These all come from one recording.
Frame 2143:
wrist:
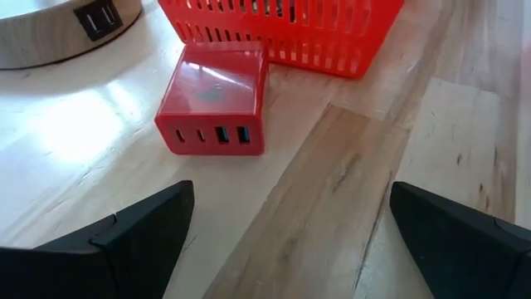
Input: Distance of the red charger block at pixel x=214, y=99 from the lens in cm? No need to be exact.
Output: 11
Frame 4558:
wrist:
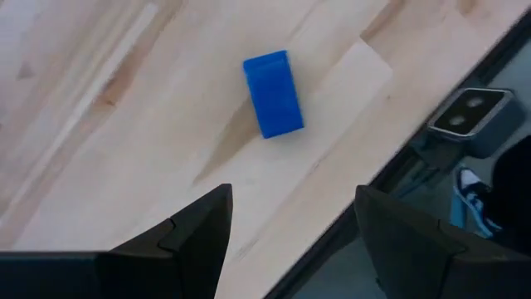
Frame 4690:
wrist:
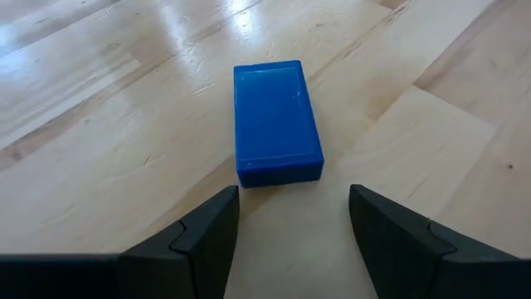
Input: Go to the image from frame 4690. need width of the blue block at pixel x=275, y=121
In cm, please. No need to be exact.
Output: 3
